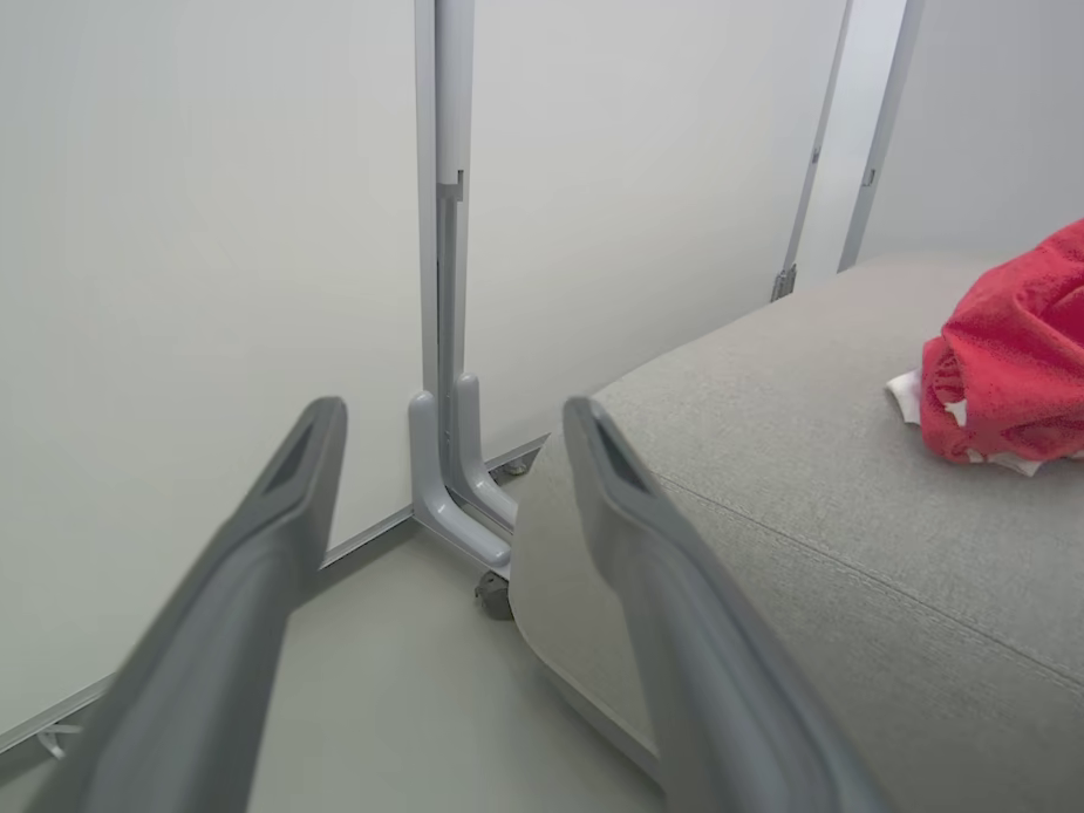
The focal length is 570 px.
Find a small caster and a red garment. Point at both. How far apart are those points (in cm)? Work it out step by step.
Small caster: pixel (490, 594), depth ≈ 69.5 cm
Red garment: pixel (1078, 334), depth ≈ 32.1 cm
Offset in the image plane ≈ 44.7 cm
Depth offset = 69.5 - 32.1 = 37.4 cm
Total distance = √(offset in the image plane² + depth offset²) = √(44.7² + 37.4²) = 58.3 cm
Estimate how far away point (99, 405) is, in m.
0.465
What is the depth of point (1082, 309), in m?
0.317
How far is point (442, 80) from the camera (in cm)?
60.4
